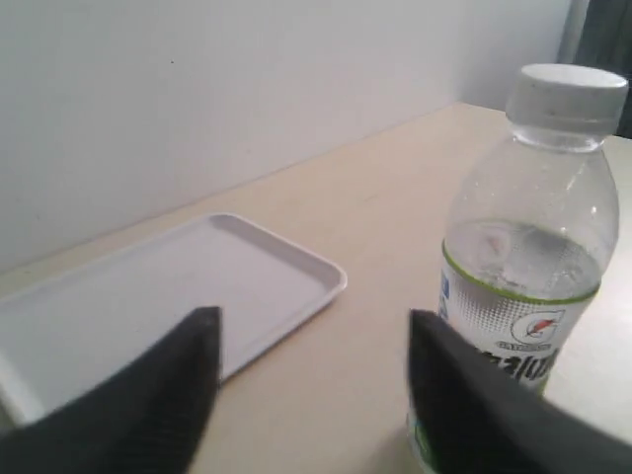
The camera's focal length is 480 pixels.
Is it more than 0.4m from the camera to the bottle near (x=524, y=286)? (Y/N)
N.
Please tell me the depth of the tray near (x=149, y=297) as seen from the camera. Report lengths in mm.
410mm.
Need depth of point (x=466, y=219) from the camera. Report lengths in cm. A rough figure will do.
21cm.
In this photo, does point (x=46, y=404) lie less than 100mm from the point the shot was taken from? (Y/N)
N.
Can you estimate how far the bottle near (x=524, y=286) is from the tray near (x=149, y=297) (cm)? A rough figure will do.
31cm.
